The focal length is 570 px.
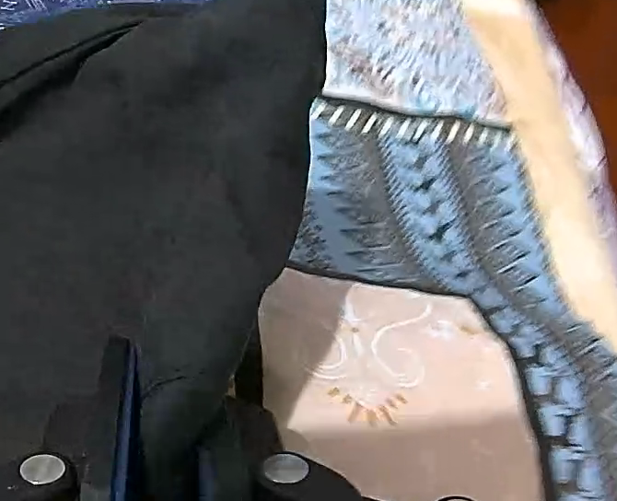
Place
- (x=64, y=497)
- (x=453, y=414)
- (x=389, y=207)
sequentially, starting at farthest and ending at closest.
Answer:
(x=389, y=207) → (x=453, y=414) → (x=64, y=497)

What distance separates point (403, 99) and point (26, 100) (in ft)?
0.739

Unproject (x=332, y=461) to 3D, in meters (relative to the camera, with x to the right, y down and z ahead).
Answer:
(0.008, 0.052, 0.135)

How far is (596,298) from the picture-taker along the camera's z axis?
285mm

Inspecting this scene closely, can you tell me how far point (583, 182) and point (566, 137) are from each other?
3.4 cm

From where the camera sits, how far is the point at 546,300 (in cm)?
25.8

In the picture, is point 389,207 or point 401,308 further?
point 389,207

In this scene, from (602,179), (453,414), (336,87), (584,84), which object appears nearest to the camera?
(453,414)

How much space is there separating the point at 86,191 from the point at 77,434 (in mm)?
70

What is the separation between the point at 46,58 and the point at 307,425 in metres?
0.127

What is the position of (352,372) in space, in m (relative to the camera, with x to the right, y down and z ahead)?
(0.013, 0.033, 0.155)

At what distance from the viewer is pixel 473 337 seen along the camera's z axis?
185 mm

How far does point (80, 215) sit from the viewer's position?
5.12 inches

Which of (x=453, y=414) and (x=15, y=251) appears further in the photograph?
(x=453, y=414)

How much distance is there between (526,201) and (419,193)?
0.069m

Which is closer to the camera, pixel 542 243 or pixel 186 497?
pixel 186 497

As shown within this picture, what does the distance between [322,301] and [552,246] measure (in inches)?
6.89

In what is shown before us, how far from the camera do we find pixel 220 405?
0.099 metres

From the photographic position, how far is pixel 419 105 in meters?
0.317

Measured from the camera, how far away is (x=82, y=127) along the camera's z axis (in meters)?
0.140

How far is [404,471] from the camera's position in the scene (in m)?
0.140

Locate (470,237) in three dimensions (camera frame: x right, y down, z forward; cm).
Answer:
(8.1, -0.6, 27.5)

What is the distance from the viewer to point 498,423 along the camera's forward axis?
0.162 meters
